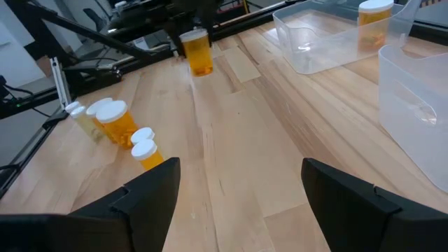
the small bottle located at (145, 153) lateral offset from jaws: 3.6 inches to the left
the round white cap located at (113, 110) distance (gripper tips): 11.0 inches
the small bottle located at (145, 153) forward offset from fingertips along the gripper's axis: 4.6 inches
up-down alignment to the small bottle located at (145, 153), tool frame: 2.1 inches down
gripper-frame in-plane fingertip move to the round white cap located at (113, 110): 6.7 inches to the left; 1.5 inches down
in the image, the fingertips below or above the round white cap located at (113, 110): below
